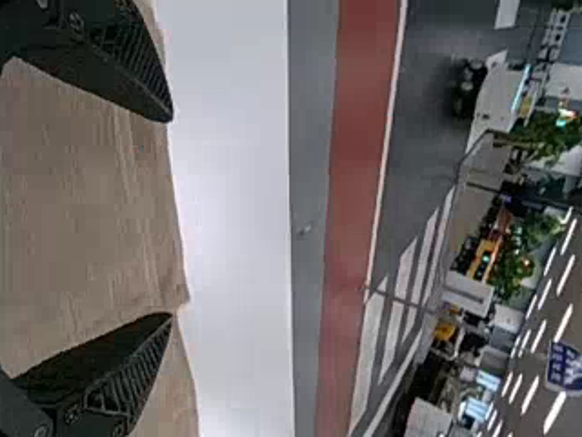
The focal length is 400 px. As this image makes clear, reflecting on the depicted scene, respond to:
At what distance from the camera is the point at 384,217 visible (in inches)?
142.37

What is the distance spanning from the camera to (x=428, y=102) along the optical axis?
3.72m

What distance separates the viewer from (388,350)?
530.6cm

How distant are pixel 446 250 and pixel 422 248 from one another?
6.239 feet

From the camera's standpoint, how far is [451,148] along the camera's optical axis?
5.21m

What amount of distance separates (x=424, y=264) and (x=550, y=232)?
6.93m

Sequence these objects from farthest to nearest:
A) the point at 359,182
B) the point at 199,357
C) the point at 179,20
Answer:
the point at 359,182 > the point at 199,357 > the point at 179,20

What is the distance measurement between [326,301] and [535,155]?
6858 mm

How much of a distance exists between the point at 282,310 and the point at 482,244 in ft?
29.34

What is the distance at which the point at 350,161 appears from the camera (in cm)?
258.0

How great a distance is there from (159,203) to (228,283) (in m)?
0.13

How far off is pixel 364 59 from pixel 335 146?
0.55 metres

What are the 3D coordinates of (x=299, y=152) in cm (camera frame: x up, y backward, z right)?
(33.8, -201.3, 4.6)

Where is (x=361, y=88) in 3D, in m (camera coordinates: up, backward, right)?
(0.805, -2.401, 0.436)

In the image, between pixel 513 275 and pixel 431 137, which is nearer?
pixel 431 137

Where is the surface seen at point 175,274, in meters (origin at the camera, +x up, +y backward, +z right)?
(-0.049, -0.355, -0.100)

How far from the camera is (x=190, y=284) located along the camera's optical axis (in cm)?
37.1

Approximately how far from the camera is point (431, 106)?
3.84 m

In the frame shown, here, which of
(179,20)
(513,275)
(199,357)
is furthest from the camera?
(513,275)

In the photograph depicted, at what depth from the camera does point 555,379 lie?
2.49 metres

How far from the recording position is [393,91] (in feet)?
9.52

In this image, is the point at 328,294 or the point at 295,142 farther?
the point at 328,294

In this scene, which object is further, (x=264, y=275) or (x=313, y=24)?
(x=313, y=24)
